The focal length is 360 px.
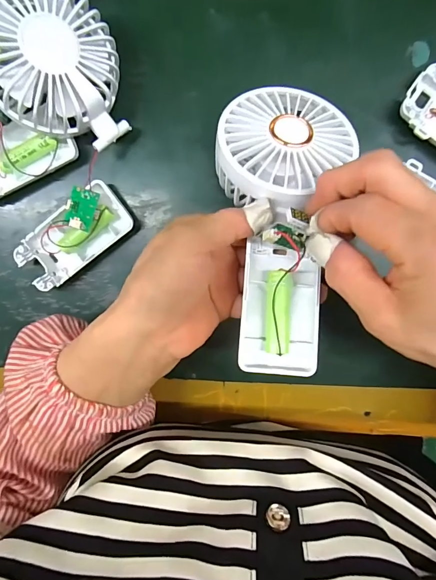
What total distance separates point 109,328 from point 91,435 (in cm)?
7.9

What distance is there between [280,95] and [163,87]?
94 mm

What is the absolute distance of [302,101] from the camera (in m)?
0.24

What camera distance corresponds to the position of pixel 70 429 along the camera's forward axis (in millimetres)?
219

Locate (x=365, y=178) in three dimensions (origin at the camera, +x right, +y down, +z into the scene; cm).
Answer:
(6.9, -5.2, 16.9)

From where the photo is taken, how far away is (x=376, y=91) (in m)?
0.27

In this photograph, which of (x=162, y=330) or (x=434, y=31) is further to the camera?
(x=434, y=31)

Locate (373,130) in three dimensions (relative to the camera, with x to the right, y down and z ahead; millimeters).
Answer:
(117, -120, 271)

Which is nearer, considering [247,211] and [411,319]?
[411,319]

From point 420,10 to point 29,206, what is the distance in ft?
1.06

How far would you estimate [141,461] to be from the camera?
20.6cm

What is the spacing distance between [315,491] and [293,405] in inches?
4.25

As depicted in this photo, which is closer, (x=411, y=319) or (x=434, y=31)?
(x=411, y=319)

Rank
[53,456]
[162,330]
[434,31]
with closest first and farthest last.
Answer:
[162,330] → [53,456] → [434,31]

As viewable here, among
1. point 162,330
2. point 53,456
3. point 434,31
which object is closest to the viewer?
point 162,330

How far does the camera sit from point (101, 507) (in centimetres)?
18.5

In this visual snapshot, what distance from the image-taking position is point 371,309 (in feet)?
0.57

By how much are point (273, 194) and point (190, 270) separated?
0.225 feet

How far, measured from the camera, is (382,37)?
10.25 inches

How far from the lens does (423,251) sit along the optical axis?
15.0 cm

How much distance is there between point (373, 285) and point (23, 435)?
21.8 centimetres

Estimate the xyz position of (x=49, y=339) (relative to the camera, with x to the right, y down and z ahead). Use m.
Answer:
(-0.112, 0.033, 0.240)

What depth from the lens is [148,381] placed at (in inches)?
8.37
